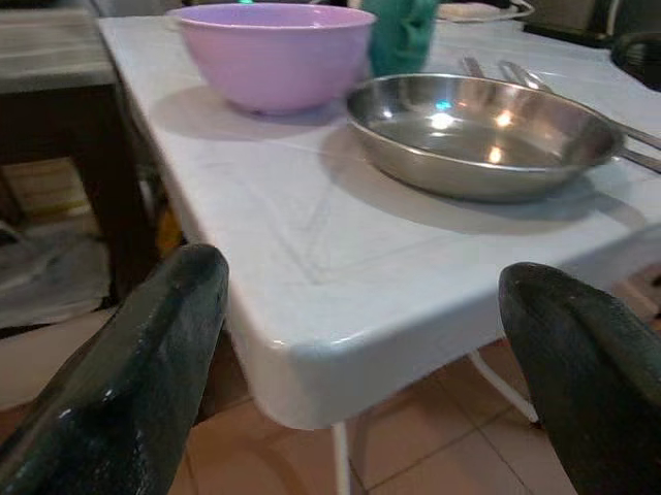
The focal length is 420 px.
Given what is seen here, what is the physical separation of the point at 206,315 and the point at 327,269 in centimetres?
9.5

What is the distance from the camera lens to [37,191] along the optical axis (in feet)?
3.020

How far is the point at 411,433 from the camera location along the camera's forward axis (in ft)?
2.857

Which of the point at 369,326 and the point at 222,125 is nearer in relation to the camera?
the point at 369,326

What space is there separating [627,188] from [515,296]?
197 millimetres

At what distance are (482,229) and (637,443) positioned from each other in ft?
0.503

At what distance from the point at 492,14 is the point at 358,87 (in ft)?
2.304

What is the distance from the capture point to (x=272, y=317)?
154mm

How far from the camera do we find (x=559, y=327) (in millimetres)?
76

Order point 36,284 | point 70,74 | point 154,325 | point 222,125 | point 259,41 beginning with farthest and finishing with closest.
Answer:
point 36,284 > point 70,74 > point 222,125 > point 259,41 > point 154,325

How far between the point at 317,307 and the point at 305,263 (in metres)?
0.027

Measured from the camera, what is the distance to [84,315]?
842mm

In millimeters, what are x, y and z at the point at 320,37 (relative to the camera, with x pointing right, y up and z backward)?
(-10, 129, -256)

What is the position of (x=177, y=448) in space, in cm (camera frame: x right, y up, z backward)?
(-2.8, -3.5, -7.3)

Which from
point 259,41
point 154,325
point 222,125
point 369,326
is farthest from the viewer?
point 222,125

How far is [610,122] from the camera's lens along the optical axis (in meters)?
0.248

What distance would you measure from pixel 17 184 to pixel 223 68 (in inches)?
34.02

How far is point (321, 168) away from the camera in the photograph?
0.249 metres

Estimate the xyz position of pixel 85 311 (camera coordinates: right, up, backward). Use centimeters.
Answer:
(-50.6, -12.8, -84.0)

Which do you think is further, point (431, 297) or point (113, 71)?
point (113, 71)

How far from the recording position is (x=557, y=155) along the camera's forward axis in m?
0.260

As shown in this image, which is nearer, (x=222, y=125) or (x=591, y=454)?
(x=591, y=454)

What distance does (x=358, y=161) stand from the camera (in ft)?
0.845
